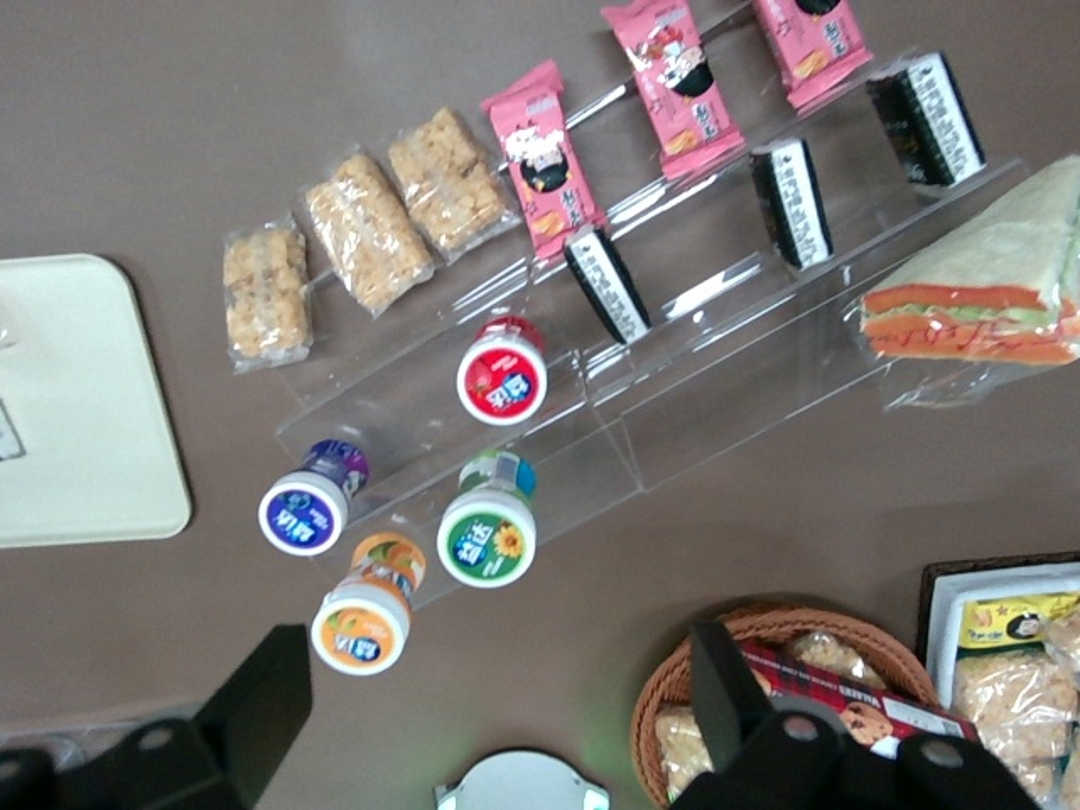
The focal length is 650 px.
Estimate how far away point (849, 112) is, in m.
0.497
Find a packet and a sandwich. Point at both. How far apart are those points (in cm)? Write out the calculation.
Packet: at (658, 34), depth ≈ 42.8 cm
Sandwich: at (991, 294), depth ≈ 31.2 cm
Offset across the image ≈ 23.9 cm
Depth offset = 42.8 - 31.2 = 11.6 cm
Total distance = sqrt(offset across the image^2 + depth offset^2) = sqrt(23.9^2 + 11.6^2) = 26.6 cm
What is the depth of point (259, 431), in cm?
59.3
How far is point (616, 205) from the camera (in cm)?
52.3
